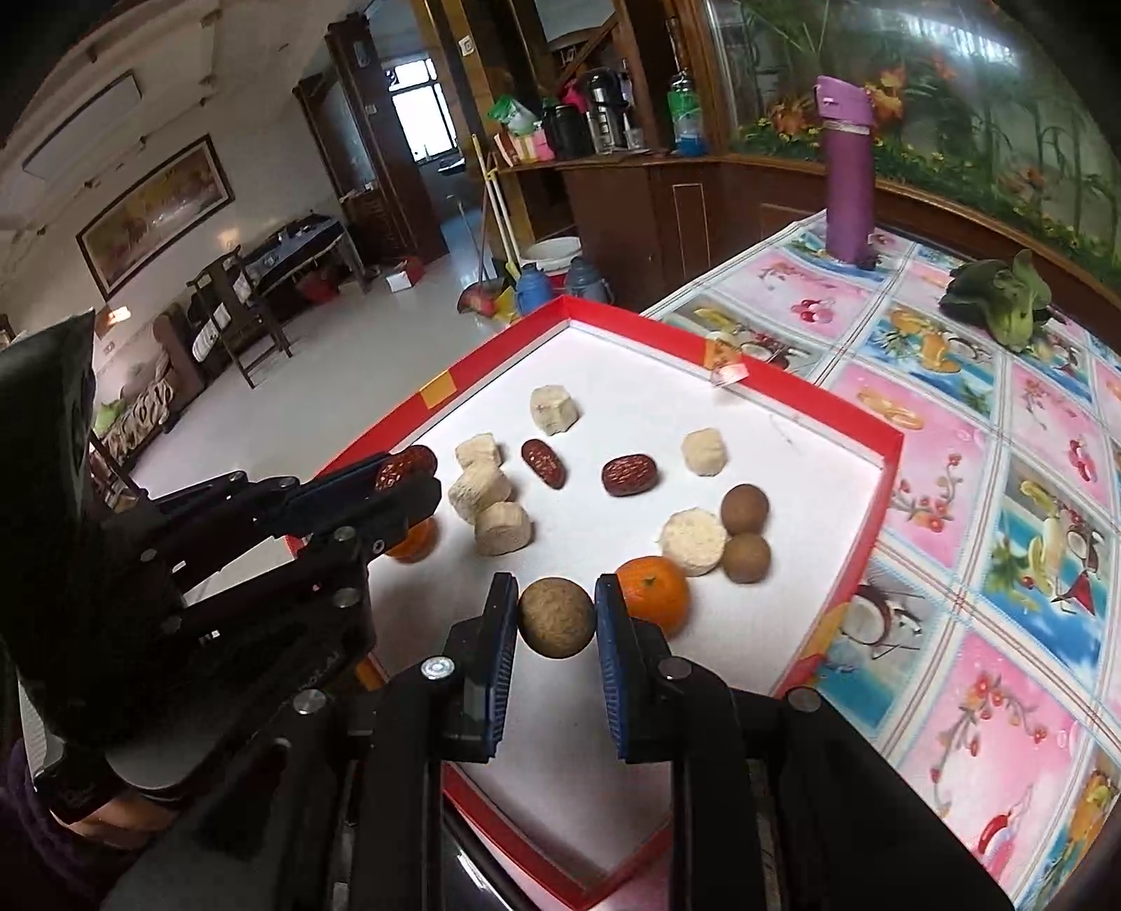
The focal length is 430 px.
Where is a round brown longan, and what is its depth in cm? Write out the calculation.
Location: (555, 617)
Edge pixels: (557, 577), (557, 659)
Apparent size = 659 − 577 = 82 px
Actual size ≈ 2.3 cm
Distance = focal length × actual size ÷ apparent size = 430 × 2.3 ÷ 82 = 12.1 cm
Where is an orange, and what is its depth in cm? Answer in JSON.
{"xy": [656, 593], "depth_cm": 14.7}
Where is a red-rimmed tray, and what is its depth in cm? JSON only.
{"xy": [890, 449], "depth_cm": 17.9}
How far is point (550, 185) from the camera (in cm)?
173.2
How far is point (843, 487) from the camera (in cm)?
19.0
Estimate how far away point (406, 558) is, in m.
0.21
